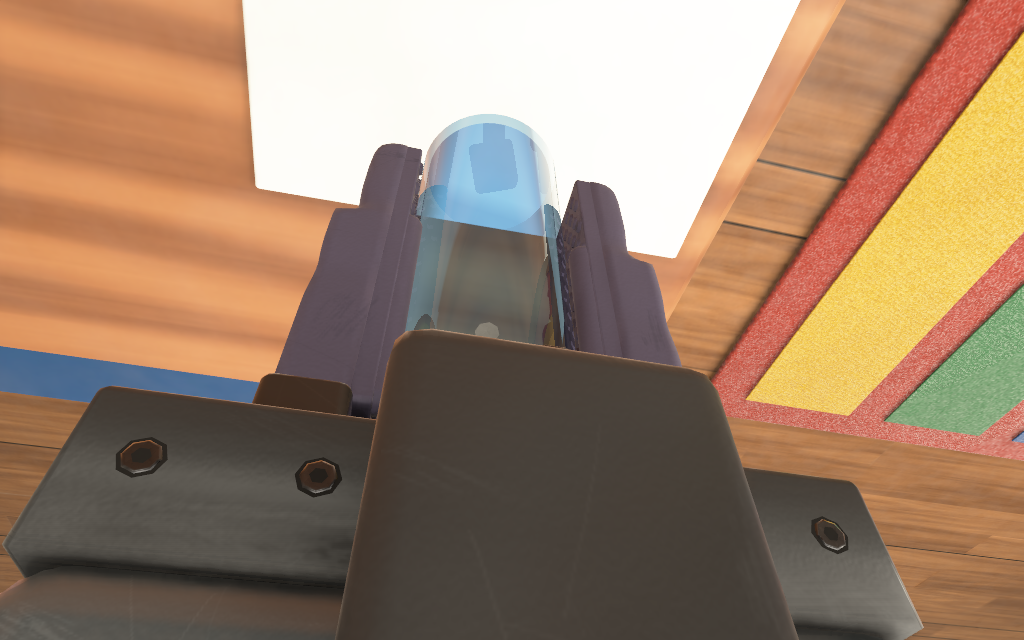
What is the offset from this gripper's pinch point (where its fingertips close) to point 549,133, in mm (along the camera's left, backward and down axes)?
(-21, -107, -52)

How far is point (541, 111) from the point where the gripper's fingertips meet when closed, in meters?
0.12

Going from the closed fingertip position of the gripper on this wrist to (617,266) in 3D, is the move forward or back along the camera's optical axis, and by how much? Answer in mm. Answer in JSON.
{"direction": "back", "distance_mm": 31}

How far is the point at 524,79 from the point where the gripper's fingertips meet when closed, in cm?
11.5

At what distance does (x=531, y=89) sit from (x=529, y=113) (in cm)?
1.0

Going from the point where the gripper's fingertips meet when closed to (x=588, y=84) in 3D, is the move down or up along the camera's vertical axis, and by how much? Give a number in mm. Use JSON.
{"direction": "up", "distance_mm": 67}

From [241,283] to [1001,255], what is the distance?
1.42 meters

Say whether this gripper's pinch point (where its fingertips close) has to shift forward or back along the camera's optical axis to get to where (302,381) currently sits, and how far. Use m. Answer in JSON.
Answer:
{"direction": "back", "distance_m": 0.070}

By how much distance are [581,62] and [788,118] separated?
3.095 feet

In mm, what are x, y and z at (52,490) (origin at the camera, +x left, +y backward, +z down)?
(44, -60, 16)

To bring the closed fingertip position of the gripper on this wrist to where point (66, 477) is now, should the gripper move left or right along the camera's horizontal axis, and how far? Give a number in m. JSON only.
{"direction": "left", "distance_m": 0.038}

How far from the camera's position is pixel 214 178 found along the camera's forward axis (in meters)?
0.28

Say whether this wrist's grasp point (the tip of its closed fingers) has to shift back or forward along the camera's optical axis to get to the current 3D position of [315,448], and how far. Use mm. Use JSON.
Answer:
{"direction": "back", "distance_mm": 86}

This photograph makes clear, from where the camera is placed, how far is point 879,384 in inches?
58.22

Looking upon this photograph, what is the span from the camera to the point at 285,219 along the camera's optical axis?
295 millimetres

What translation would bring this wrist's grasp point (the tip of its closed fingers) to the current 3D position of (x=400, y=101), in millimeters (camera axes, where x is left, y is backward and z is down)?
(39, -97, -61)

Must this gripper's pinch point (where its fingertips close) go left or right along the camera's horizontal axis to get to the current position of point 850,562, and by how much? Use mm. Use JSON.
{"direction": "right", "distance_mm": 46}

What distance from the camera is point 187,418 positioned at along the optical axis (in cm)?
6.9

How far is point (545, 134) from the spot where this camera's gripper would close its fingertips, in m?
0.12

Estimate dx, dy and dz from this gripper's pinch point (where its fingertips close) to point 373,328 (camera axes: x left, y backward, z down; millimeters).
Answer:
(16, 57, 28)
